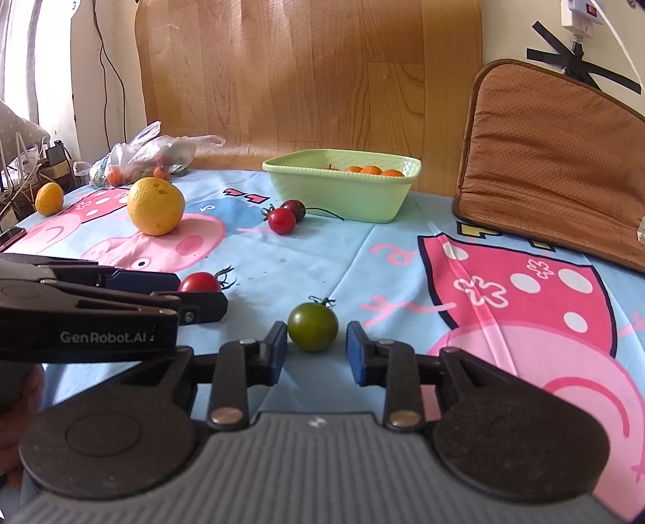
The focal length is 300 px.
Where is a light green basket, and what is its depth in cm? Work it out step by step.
Pixel: (361, 197)
Opposite edges: (270, 175), (408, 191)
Span in the image = √((408 − 270)² + (191 − 175)²) = 139 px
True span ≈ 14.8 cm
Distance from the camera = focal length × true span ÷ span in the image = 300 × 14.8 ÷ 139 = 31.9 cm
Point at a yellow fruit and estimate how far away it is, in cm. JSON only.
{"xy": [155, 204], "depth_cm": 26.7}
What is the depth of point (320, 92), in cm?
45.4
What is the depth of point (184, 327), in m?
0.177
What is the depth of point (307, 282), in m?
0.218
